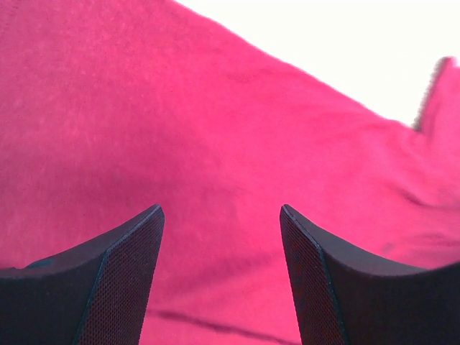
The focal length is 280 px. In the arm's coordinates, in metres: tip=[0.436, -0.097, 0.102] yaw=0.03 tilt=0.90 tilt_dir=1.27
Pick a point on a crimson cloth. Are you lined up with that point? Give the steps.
Crimson cloth: at (136, 104)
Going straight down, the gripper lands at: (184, 196)
Error right in the image ~ -0.036 m
Error up in the image ~ 0.069 m
Image right, in the arm's axes = (cos(yaw), sin(yaw)) = (cos(0.03), sin(0.03)) = (1.000, 0.030)
Image up, in the arm's axes = (-sin(yaw), cos(yaw)) = (-0.030, 1.000)
Move = error right * image right + error up * image up = -0.036 * (1.000, 0.030) + 0.069 * (-0.030, 1.000) = (-0.038, 0.068) m
Goal = tip + move = (0.436, -0.097) + (-0.038, 0.068) = (0.398, -0.029) m
Length of the move = sqrt((-0.038)**2 + 0.068**2) = 0.078 m
Lined up (within 0.02 m)? 0.078 >= 0.02, so no
